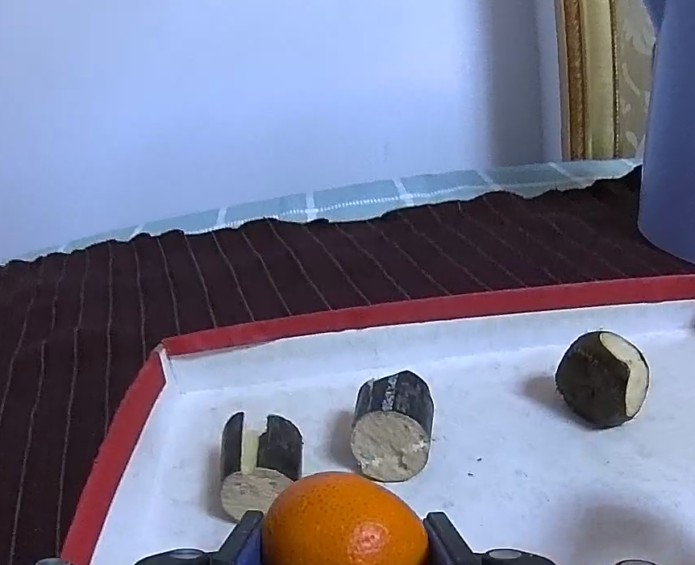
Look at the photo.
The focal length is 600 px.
Please tell me the depth of the spot at pixel x=507, y=328 as seen from the camera. 306 mm
In this picture, how far from the camera is the spot at pixel x=415, y=442? 233 mm
the spot at pixel x=293, y=2 further than 300 mm from cam yes
Is the spot at pixel x=572, y=418 farther from the camera than the spot at pixel x=637, y=173, or is it the other way around? the spot at pixel x=637, y=173
the depth at the spot at pixel x=66, y=281? 493 mm
